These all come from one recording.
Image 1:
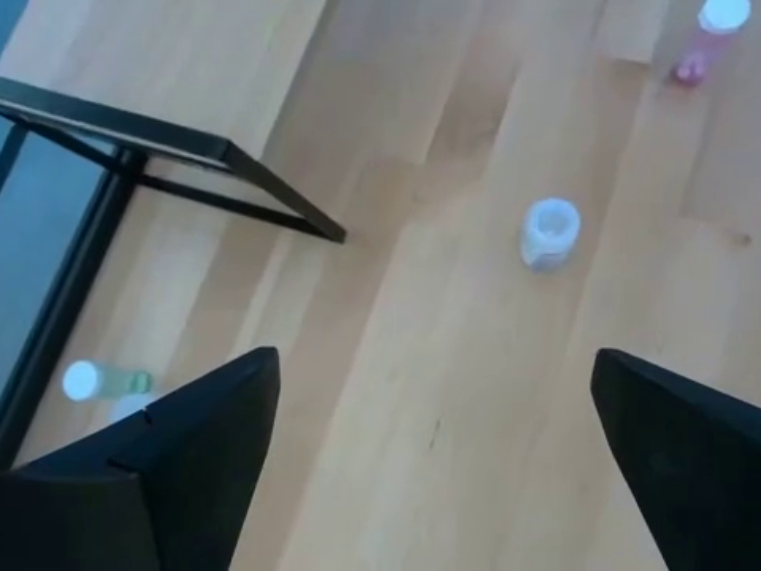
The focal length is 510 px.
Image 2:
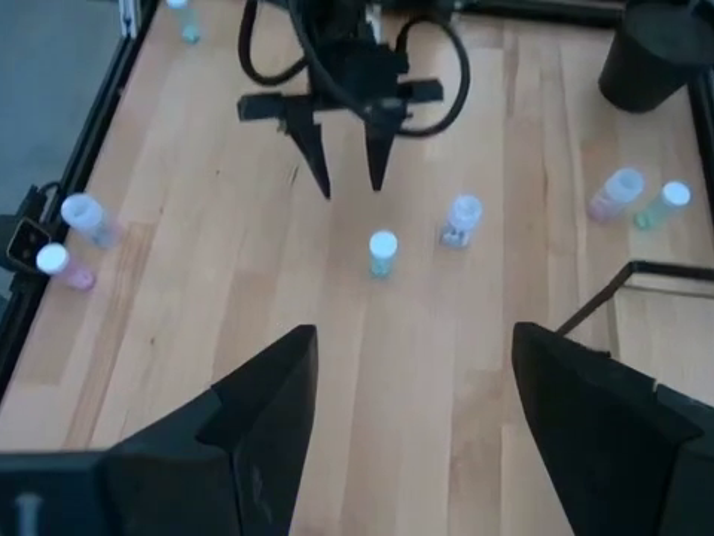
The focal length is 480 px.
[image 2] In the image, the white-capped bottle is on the left.
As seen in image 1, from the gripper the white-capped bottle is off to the right.
